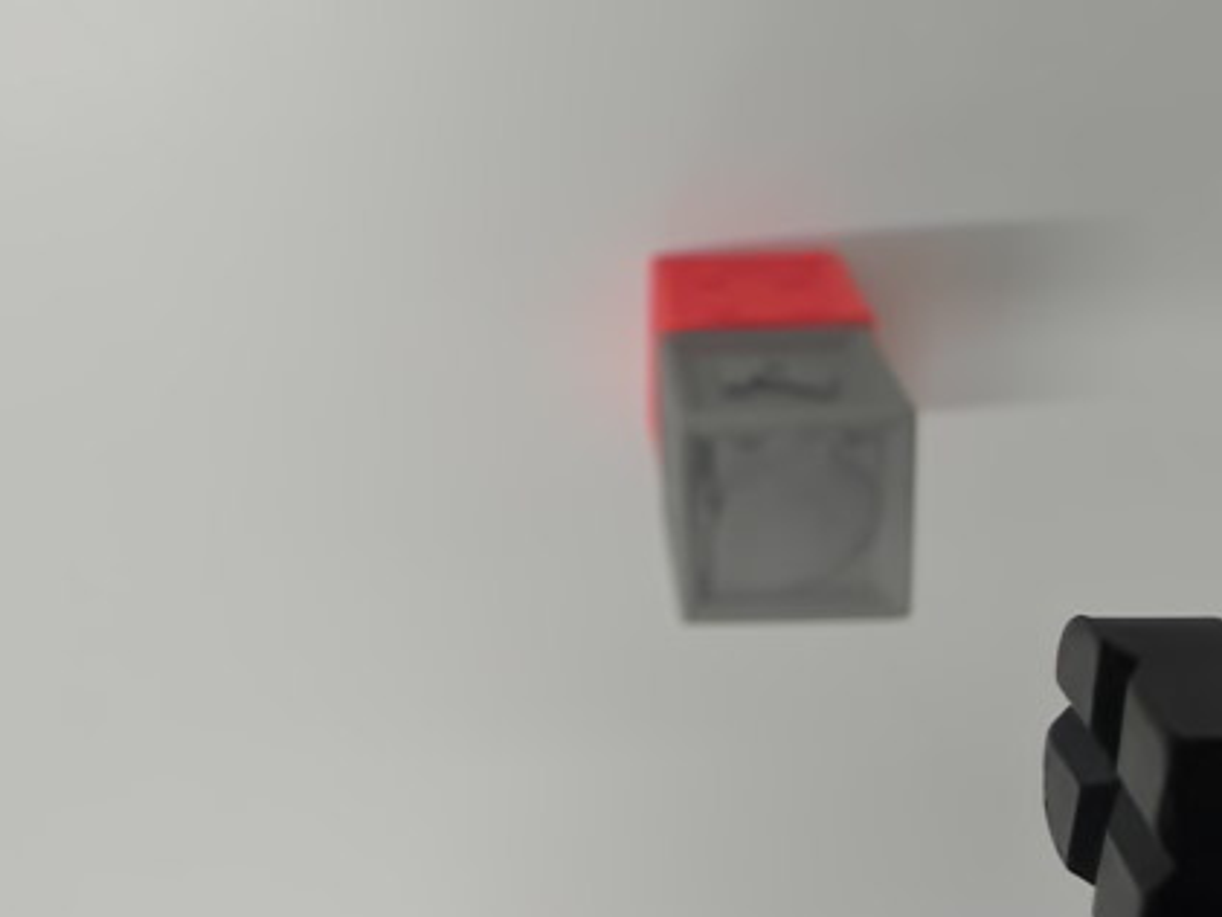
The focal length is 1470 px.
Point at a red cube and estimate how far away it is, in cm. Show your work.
Pixel: (756, 291)
Edge pixels: (647, 294), (859, 284)
Apparent span = √((859 − 647)² + (294 − 284)²) = 212 px
Physical span ≈ 5.8 cm
Distance = focal length × physical span / apparent span = 1470 × 5.8 / 212 = 40.2 cm
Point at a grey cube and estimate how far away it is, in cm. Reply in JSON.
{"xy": [790, 491], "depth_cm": 33.9}
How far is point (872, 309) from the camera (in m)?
0.434
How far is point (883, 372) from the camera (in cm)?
35.6
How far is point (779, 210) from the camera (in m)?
0.425
